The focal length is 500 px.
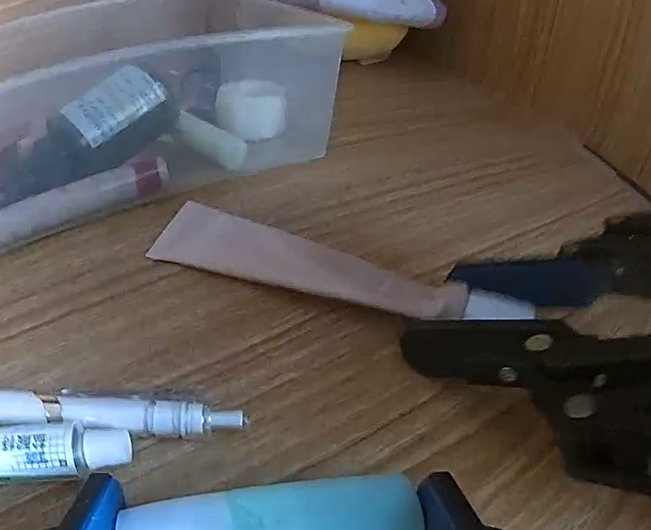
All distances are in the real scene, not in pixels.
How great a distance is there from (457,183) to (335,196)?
0.238 feet

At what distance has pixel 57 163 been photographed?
0.581 feet

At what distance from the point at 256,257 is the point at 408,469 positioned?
96 mm

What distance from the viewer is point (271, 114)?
0.749 feet

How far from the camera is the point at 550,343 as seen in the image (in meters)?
0.119

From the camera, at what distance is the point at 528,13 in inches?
13.58

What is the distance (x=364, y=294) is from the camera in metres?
0.173

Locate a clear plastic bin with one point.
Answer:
(77, 94)

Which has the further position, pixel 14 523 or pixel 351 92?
pixel 351 92

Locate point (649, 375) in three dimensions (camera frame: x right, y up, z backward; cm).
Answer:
(7.4, -2.1, -9.4)

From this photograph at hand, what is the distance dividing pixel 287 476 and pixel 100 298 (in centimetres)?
9.6

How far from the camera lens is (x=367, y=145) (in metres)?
0.286

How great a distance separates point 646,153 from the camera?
30.5 centimetres

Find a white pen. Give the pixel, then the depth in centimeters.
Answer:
(44,406), 11.9 centimeters

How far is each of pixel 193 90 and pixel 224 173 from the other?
0.162 feet

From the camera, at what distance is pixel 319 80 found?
9.14 inches

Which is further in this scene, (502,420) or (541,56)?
(541,56)

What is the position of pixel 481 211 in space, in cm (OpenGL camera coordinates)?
(7.9, 2.9, -24.5)

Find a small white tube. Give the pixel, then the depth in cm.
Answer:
(3,458), 10.4 cm

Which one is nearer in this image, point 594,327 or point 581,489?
point 581,489
